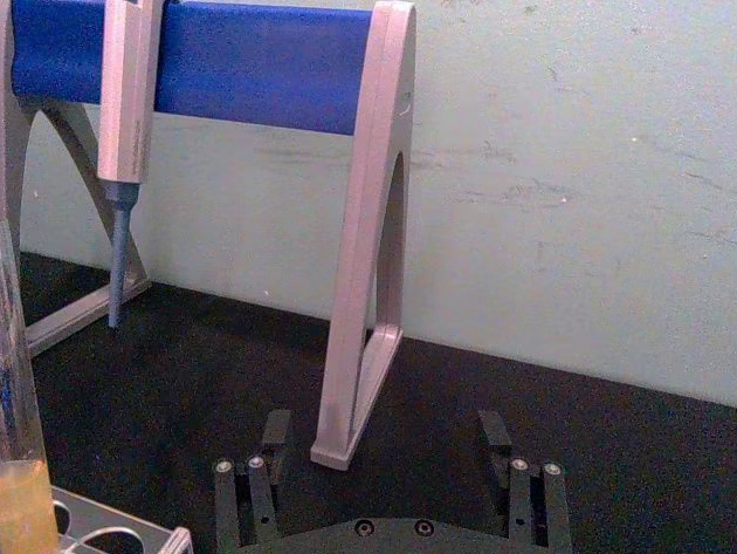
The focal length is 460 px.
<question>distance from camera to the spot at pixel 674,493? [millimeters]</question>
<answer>297 mm</answer>
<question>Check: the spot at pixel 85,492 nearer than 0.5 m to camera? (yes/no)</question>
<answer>Yes</answer>
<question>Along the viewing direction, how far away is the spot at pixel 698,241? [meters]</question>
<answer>0.35 m</answer>
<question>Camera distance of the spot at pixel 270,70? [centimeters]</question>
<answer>27 cm</answer>
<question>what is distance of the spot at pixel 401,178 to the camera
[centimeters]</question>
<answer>31 cm</answer>
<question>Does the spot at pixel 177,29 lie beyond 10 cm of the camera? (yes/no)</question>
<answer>Yes</answer>
